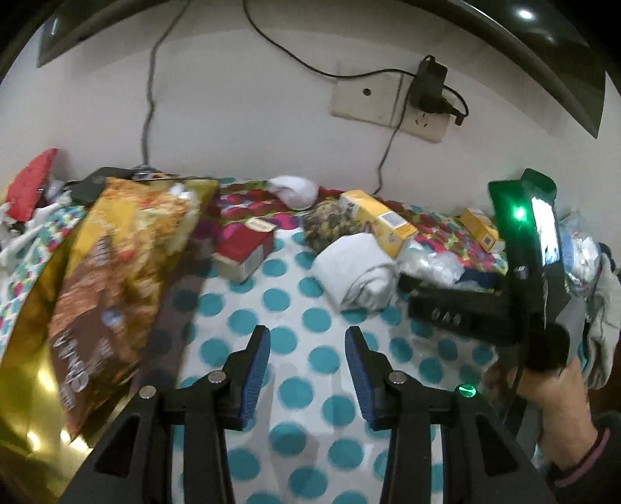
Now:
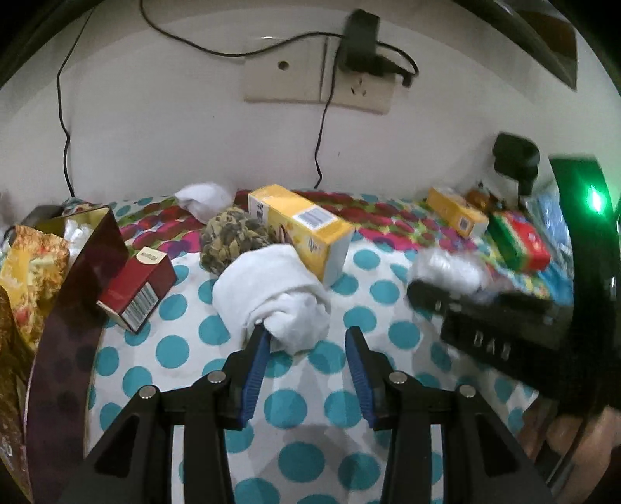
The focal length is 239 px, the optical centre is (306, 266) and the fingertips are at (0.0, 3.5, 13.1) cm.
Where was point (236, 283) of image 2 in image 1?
[339, 256]
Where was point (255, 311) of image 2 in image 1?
[361, 277]
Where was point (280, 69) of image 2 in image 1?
[363, 95]
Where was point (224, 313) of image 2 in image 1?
[328, 276]
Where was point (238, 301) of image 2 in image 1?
[343, 269]
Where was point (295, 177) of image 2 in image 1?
[361, 183]
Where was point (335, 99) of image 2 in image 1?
[402, 126]
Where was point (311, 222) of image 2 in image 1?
[391, 223]
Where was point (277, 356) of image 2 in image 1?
[355, 312]
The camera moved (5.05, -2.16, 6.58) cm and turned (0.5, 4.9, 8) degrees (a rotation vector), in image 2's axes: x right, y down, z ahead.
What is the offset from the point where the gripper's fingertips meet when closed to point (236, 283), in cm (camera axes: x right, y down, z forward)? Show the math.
In image 1: (339, 256)
Lens distortion: small
Corrected for the turn = (339, 256) rotated by (-0.5, -4.9, -8) degrees = (317, 255)
Disparity in x = 317 − 236 = 81 px
Pixels from centre = 317 − 306 = 11 px
Depth = (focal length × move right − pixels from centre × move ahead) / disparity = (239 × 5.05 − 11 × 6.58) / 81 = (1206.95 − 72.38) / 81 = 1134.57 / 81 = 14.0 cm
Right of the camera ≈ -4.3 cm
Down from the camera ≈ 1.0 cm
Offset = (right, down, depth) − fingertips = (-4.3, 1.0, 14.0) − (0.0, 3.5, 13.1) = (-4.3, -2.5, 0.9) cm
If I closed now, would that point be between the fingertips? no
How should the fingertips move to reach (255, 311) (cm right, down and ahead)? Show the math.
In image 1: (361, 277)
Lens distortion: small
Corrected for the turn = (361, 277) rotated by (-0.5, -4.9, -8) degrees = (341, 273)
Disparity in x = 341 − 255 = 86 px
Pixels from centre = 341 − 306 = 35 px
Depth = (focal length × move right − pixels from centre × move ahead) / disparity = (239 × 5.05 − 35 × 6.58) / 86 = (1206.95 − 230.3) / 86 = 976.65 / 86 = 11.4 cm
Right of the camera = (x − centre x) × depth / focal length = (255 − 306) × 11.4 / 239 = -2.4 cm
Down from the camera = (y − centre y) × depth / focal length = (311 − 266) × 11.4 / 239 = 2.1 cm
Offset = (right, down, depth) − fingertips = (-2.4, 2.1, 11.4) − (0.0, 3.5, 13.1) = (-2.4, -1.4, -1.7) cm
If I closed now, would that point be between the fingertips? maybe
